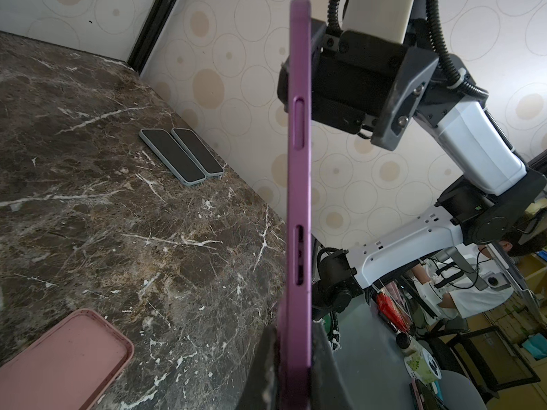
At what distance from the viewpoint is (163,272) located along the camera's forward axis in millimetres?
351

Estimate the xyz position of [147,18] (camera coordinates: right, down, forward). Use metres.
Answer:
(-0.346, -0.483, 0.668)

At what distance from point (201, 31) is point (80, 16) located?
26.6 cm

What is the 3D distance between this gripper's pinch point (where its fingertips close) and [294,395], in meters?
0.03

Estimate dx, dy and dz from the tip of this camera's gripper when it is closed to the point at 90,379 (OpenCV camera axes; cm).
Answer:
(-18.0, 10.5, 13.9)

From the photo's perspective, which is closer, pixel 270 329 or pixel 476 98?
pixel 270 329

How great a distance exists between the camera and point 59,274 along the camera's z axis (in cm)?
27.2

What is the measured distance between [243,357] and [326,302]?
0.18 metres

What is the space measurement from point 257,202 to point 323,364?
0.61 meters

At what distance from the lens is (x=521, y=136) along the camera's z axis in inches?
20.90

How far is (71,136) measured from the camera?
0.40m

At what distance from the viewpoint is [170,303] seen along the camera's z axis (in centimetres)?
32.9

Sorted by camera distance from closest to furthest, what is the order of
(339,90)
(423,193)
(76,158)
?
(339,90) < (76,158) < (423,193)

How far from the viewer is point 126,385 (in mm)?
248

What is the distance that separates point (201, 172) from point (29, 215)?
30.5 centimetres

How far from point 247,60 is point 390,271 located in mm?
632

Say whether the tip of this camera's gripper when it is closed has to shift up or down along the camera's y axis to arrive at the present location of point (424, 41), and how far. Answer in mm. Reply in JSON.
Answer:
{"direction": "up", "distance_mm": 205}

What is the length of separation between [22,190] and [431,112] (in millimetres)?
492

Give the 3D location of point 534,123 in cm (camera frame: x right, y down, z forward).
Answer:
(64.3, -18.7, 51.5)

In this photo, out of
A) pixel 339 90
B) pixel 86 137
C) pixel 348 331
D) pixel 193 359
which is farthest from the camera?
pixel 348 331

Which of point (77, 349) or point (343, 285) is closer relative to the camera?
point (77, 349)

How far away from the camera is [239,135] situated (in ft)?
2.43

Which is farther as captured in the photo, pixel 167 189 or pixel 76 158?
pixel 167 189

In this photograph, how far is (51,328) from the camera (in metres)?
0.23

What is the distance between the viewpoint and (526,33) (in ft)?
1.55

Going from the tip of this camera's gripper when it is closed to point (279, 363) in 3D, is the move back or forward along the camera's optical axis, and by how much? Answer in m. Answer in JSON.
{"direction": "back", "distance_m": 0.018}

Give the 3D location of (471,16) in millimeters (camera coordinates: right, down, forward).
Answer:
(454, -403, 492)
